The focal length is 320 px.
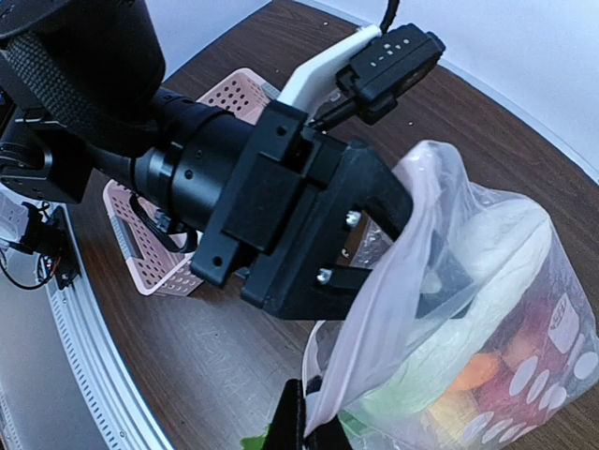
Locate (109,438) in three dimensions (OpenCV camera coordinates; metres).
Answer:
(-0.314, 0.347, 0.364)

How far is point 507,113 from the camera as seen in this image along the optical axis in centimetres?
39.7

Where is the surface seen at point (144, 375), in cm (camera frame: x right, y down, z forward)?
(-23.6, 22.5, 39.2)

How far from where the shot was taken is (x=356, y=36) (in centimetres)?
12.2

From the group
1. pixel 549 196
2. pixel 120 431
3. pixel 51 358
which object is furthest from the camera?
pixel 51 358

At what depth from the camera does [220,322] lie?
394mm

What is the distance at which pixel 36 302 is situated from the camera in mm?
500

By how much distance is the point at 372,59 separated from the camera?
123 millimetres

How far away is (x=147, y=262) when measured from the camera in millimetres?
392

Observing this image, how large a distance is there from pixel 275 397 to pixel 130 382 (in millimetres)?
237

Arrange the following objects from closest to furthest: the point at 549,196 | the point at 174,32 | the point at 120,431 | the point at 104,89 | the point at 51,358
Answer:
the point at 104,89 → the point at 549,196 → the point at 120,431 → the point at 51,358 → the point at 174,32

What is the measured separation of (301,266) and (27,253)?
0.62 m

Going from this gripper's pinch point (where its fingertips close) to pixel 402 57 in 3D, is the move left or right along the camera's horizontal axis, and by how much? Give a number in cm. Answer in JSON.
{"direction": "right", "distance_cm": 4.2}

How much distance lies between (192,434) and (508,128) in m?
0.62

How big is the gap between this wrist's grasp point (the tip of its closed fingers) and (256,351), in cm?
30.3

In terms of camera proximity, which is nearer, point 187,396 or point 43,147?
point 43,147

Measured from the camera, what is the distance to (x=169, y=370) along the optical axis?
0.39m

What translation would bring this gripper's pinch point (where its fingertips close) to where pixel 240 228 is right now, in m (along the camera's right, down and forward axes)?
(-0.021, -0.053, 0.004)

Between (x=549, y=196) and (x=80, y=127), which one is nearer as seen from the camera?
(x=80, y=127)

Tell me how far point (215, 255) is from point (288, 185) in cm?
3.1

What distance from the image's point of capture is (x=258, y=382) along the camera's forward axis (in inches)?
14.01

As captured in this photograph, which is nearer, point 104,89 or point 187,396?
point 104,89

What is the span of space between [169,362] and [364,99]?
42.0cm

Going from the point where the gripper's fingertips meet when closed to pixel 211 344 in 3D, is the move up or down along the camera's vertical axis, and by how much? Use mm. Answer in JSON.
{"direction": "down", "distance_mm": 105}

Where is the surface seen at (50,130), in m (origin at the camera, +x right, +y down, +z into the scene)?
(-0.124, -0.045, 0.116)

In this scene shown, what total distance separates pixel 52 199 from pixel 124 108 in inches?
3.86

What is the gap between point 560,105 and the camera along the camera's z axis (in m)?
0.33
